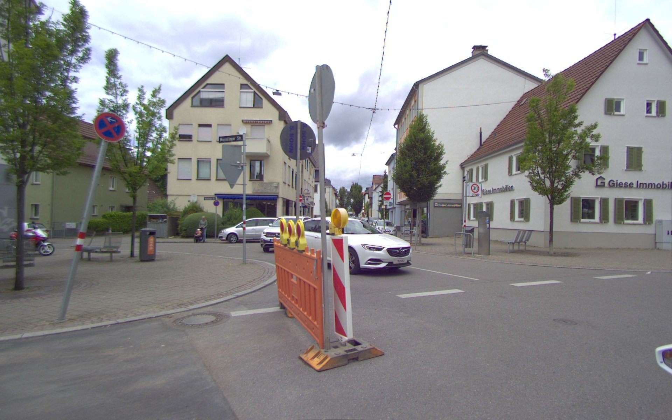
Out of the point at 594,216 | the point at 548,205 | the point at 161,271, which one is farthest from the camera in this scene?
the point at 594,216

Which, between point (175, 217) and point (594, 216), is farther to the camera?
point (175, 217)

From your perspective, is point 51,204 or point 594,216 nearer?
point 594,216

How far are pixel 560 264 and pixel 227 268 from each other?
10062 mm

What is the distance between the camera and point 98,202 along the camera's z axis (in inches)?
1289

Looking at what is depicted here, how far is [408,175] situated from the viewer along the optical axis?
18325 mm

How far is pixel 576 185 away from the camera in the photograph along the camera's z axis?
673 inches

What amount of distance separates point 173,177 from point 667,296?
30.9 m

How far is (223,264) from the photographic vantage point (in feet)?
32.9

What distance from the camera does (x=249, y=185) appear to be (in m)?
29.3

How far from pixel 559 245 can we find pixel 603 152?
511cm

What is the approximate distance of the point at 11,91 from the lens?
603 cm

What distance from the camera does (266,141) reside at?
28295 mm

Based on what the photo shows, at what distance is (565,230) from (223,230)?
19061 mm

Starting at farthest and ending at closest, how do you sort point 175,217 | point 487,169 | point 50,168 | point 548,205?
1. point 175,217
2. point 487,169
3. point 548,205
4. point 50,168

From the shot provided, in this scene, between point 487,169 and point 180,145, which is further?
point 180,145

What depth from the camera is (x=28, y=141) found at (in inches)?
256

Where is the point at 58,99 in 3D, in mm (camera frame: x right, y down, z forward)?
(-5264, -2038, 6473)

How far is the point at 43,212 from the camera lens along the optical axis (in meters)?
28.0

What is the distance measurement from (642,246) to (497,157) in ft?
27.5

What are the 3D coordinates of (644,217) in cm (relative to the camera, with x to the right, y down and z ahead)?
(1521, 25, 1712)

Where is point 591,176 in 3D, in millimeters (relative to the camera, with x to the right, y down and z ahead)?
(12451, -1681, 16946)

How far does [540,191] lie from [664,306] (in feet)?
31.9
